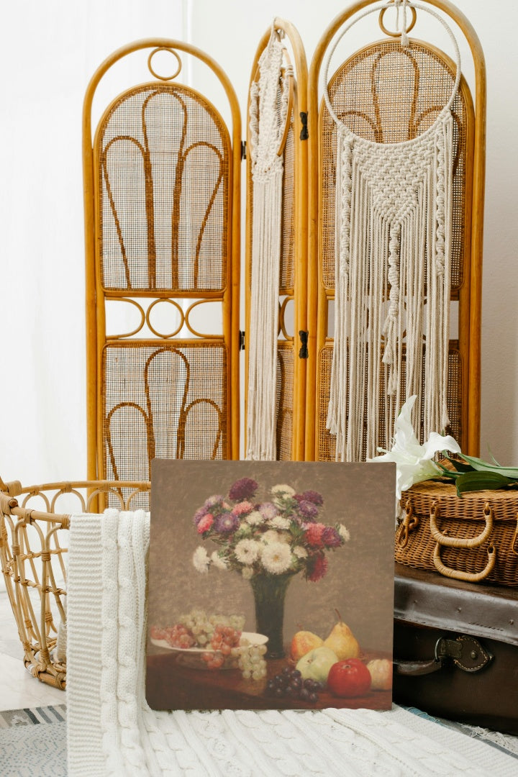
1. Is the point at [340, 141] out past 200 cm from the camera?
Yep.
2. Camera-to-suitcase latch range in centimetres? Number only.
194
3. depth of the point at [475, 567]
Answer in centimetres. Number only.
202
4. Has the point at [304, 206] got more than 400 cm of space between it and the camera?
Nope.
5. Guess how far the point at [318, 142] is from the lens. Answer in centimetres. Number only.
265
